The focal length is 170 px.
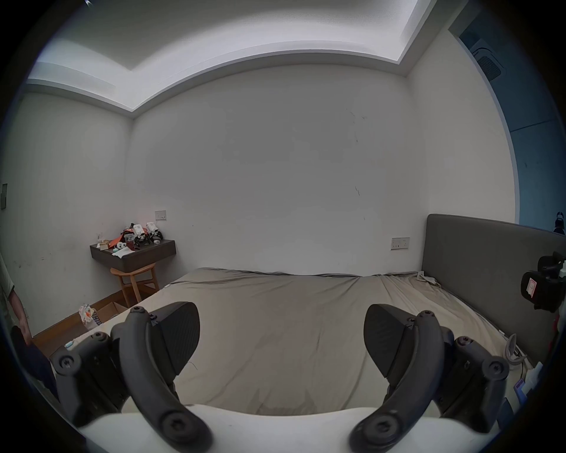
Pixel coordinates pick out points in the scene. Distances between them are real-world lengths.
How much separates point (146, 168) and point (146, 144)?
1.016 feet

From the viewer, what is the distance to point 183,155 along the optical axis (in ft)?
4.230

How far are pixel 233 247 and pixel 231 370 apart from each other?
39.33 inches

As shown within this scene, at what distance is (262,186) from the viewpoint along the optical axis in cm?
122.9

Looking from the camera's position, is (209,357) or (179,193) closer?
(209,357)

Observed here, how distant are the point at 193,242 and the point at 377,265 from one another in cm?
158.4

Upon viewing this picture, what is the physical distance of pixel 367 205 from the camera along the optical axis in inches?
44.74

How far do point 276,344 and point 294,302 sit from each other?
33.4 centimetres

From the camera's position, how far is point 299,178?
118.2 cm

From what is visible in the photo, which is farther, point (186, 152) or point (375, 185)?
point (186, 152)

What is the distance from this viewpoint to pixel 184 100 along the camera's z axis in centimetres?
121.8

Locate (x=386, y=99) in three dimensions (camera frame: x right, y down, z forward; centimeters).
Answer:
(88.3, -108.8, 97.0)

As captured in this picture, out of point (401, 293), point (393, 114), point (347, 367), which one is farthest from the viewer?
point (393, 114)

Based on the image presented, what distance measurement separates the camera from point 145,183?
1394 millimetres

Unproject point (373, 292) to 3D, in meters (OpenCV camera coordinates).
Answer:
(0.572, 0.416, 0.920)

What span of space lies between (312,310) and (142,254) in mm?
1303

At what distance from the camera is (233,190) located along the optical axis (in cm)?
126.4

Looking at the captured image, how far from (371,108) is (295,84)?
0.657 meters

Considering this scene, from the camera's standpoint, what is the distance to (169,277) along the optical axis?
1505 millimetres

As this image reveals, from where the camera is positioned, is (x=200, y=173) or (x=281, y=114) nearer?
(x=281, y=114)

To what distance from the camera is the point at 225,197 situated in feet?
4.205

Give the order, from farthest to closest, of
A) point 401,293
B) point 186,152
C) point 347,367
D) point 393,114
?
point 186,152
point 393,114
point 401,293
point 347,367

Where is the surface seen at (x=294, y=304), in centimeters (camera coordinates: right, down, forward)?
(6.5, 42.9, 87.0)
